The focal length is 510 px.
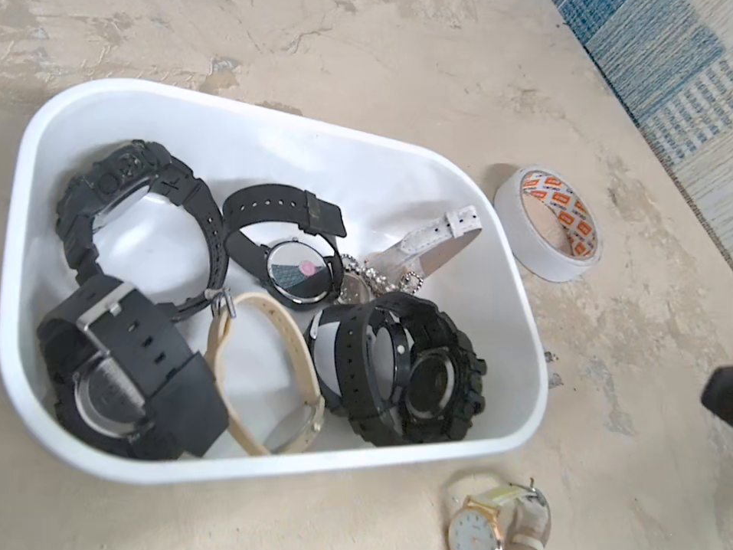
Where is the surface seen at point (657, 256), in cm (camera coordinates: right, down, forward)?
(27.4, -1.5, 51.3)

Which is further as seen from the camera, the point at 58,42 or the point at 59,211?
the point at 58,42

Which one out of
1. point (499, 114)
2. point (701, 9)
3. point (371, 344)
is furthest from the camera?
point (701, 9)

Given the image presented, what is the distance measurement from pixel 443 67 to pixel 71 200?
1.213ft

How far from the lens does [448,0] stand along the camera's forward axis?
553mm

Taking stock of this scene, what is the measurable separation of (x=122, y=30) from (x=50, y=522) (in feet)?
0.880

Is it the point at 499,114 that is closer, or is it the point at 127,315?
the point at 127,315

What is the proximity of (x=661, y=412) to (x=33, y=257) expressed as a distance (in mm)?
424

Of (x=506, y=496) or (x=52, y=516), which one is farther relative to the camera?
(x=506, y=496)

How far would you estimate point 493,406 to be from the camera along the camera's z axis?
0.878 ft

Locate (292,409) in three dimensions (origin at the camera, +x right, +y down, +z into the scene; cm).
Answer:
(-3.9, 6.4, 25.4)

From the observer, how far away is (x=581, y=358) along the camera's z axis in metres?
0.388

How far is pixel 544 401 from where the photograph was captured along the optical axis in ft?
0.836

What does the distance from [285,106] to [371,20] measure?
15.6 cm

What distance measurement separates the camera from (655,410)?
0.401 meters

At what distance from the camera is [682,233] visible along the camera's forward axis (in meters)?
0.560

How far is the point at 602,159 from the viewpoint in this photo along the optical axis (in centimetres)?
55.3

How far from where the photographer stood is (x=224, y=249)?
0.254 meters

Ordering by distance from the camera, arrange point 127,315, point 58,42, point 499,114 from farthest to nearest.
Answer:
point 499,114 → point 58,42 → point 127,315

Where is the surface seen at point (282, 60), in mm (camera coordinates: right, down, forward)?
(-63, -145, 378)

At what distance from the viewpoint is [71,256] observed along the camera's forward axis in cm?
21.4

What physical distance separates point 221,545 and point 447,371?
0.429 feet
